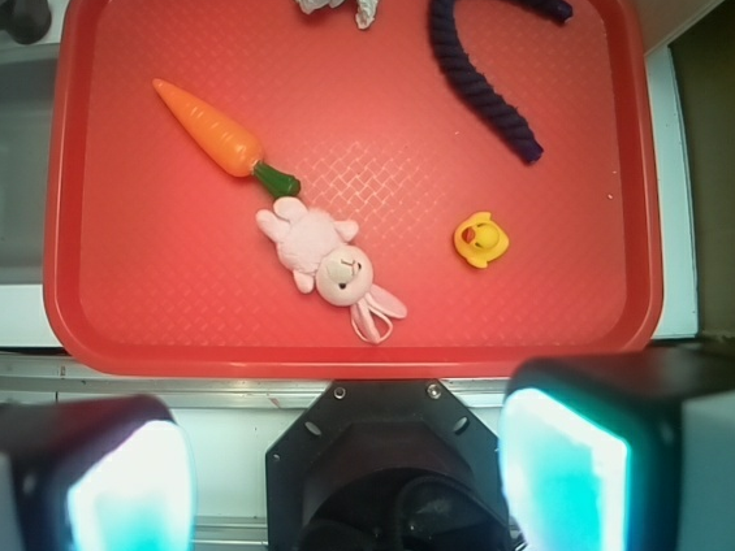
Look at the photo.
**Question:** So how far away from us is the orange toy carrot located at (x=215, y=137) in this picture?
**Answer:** roughly 26.3 cm

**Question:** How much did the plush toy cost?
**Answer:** I can't tell its price from the photo.

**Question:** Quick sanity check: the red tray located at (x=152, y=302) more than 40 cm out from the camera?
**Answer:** nope

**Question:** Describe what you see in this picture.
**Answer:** A red tray seen from above holds a toy carrot, a pink plush bunny, a small yellow duck, a dark purple twisted rope and a crumpled whitish item, with an open gripper at the bottom edge.

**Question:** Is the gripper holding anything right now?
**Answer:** No, the gripper's jaws are open and nothing is between them.

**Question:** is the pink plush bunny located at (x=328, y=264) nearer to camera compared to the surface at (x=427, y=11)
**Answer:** yep

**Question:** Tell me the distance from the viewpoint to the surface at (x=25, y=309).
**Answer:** roughly 27.8 cm

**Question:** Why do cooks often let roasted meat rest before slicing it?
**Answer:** Resting helps the meat keep more of its juices when it is cut.

